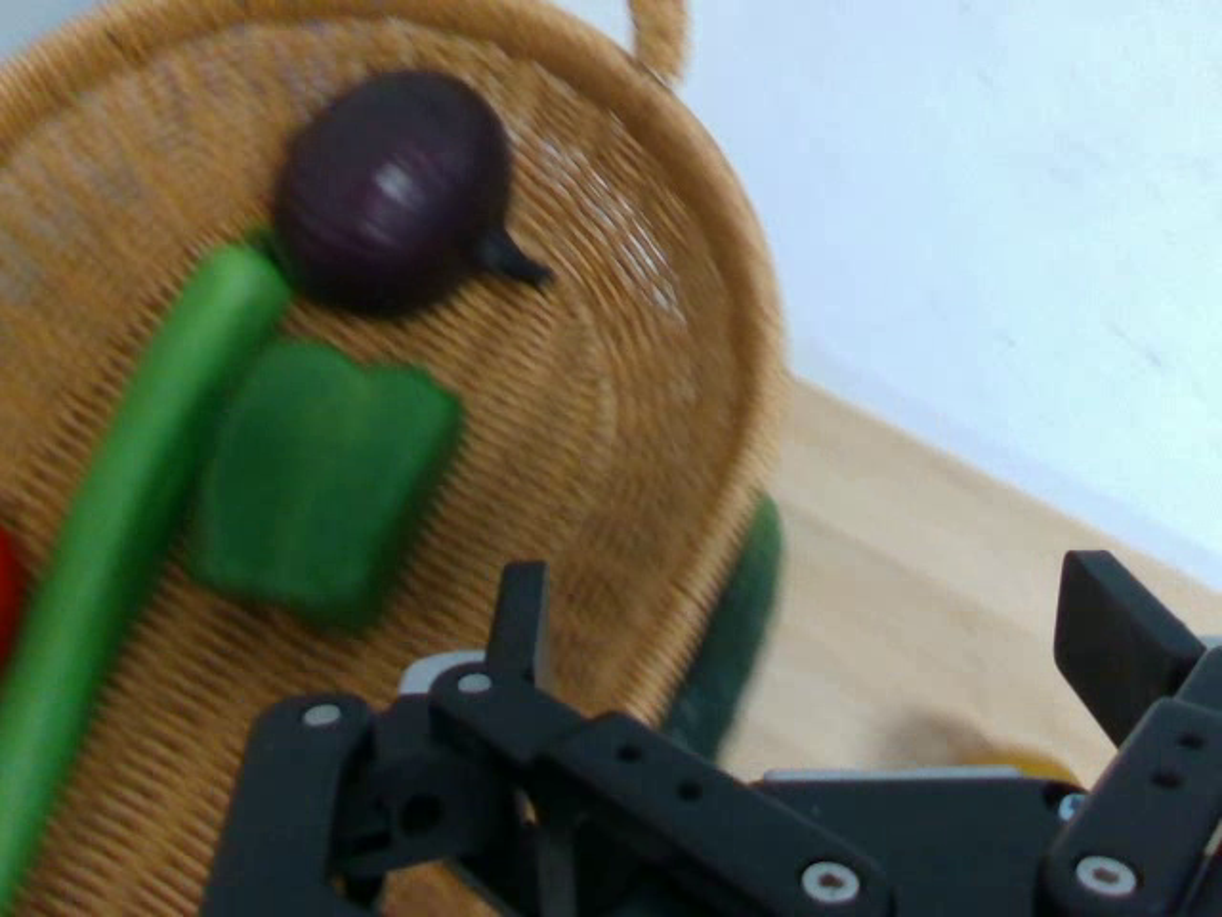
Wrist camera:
Question: Does the blocky green bell pepper at <314, 478> fit in 100 mm of space side to side?
A) Yes
B) No
Answer: A) Yes

Question: Identify the one closer to the camera: the basket or the onion.
A) the onion
B) the basket
Answer: A) the onion

Question: Where along the depth axis is the blocky green bell pepper at <314, 478>, counting from the camera?
A) 220 mm
B) 313 mm
Answer: B) 313 mm

Question: Need depth of the long green pepper at <134, 497> from the camera.
A) 667 mm
B) 346 mm
Answer: B) 346 mm

Question: Tell me how far it is between the basket at <650, 363> and the long green pepper at <134, 497>.
A) 167 mm
B) 78 mm
Answer: A) 167 mm

